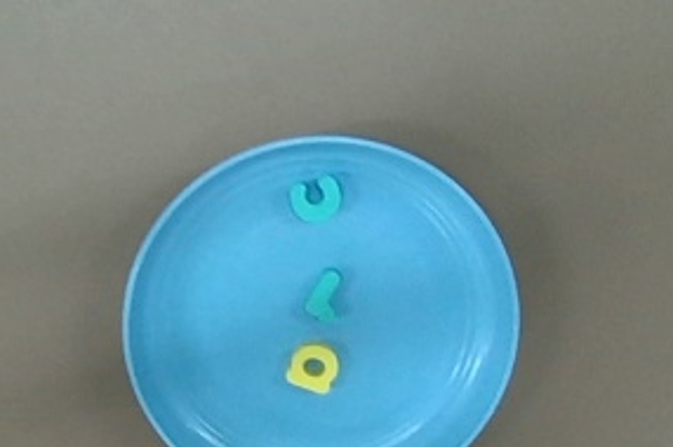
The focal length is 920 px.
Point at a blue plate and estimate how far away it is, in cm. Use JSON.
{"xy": [323, 302], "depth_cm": 46.5}
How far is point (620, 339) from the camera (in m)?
0.48
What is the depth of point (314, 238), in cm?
46.1
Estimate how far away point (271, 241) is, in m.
0.46
